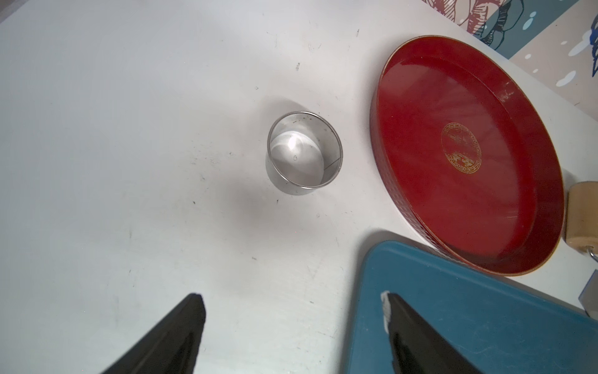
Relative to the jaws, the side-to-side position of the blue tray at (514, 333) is 25 cm right.
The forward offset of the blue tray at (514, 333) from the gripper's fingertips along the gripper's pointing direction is 8 cm.
